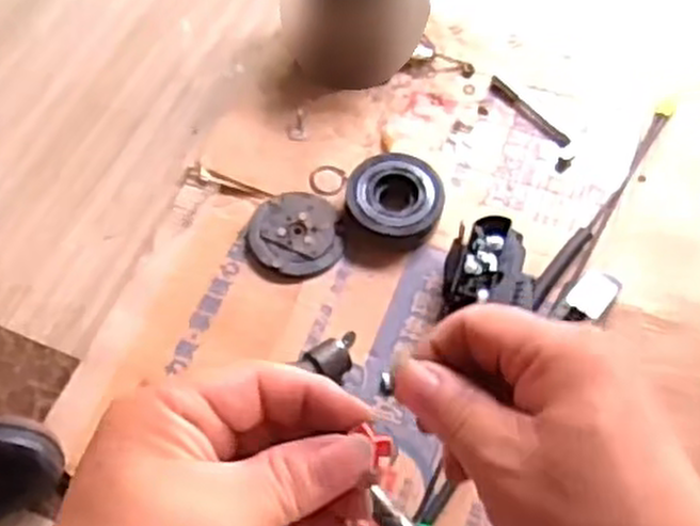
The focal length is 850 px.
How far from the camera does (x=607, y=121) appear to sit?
1005 millimetres

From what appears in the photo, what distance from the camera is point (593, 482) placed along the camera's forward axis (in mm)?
252

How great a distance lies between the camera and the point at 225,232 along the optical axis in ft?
3.034

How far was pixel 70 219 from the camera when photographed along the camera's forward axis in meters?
0.956

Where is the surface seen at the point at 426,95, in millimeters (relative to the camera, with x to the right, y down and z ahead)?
(91, -201, 1039)

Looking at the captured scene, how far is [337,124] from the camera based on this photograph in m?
1.010

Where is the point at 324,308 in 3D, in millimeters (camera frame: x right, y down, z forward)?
(-27, 48, 877)

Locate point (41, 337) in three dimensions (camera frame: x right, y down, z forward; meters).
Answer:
(-0.322, 0.078, 0.876)

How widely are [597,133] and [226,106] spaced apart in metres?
0.434

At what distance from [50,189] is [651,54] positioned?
0.741 metres

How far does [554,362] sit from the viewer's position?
0.276m

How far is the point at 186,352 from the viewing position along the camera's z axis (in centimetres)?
85.2

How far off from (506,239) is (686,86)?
1.118ft

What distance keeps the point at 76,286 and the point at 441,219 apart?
40.2cm

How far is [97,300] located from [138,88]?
0.987 feet

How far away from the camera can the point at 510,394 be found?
11.43 inches

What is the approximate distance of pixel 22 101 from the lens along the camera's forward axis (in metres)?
1.061
